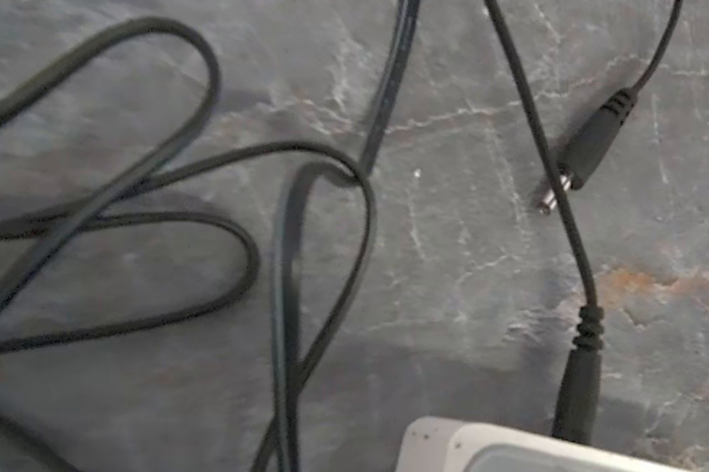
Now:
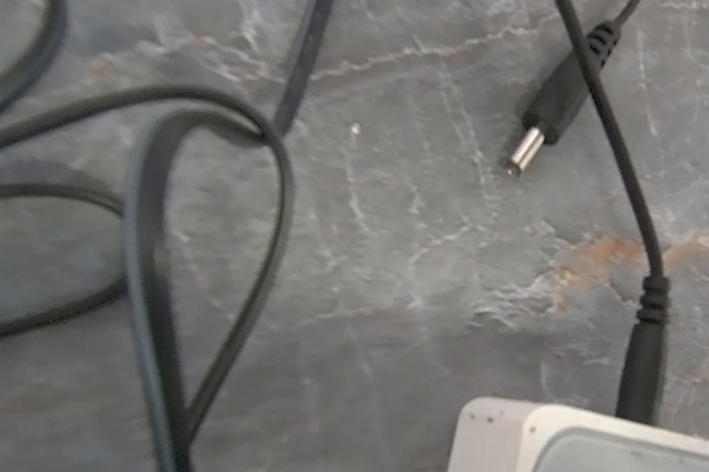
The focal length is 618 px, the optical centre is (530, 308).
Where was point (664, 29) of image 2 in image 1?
[676, 93]
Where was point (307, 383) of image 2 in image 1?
[371, 378]
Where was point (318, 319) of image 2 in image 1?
[382, 326]
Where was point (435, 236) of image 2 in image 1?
[478, 263]
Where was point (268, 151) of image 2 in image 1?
[357, 191]
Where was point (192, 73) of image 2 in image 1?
[295, 127]
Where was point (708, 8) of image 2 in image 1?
out of view
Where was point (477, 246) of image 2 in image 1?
[512, 272]
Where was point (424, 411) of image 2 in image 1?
[464, 408]
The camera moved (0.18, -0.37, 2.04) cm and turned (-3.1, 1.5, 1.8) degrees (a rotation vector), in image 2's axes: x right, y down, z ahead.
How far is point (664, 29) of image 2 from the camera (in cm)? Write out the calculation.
Same point in image 1: (676, 93)
Lens distortion: small, but non-square pixels can throw off triangulation
Depth ≈ 14.1 cm
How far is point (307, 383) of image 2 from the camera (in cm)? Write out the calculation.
Same point in image 1: (371, 378)
Lens distortion: small
Without the rotation = (371, 378) rotated by (3.1, -1.5, -1.8) degrees = (356, 350)
Shift in x = 356 - 307 = 49 px
Pixels from centre = 356 - 530 = -174 px
Depth = (focal length · move right - pixels from centre · move ahead) / shift = (618 · 0.18 - (-174) · 2.04) / 49 = (111.24 - (-354.96)) / 49 = 466.2 / 49 = 9.5 cm
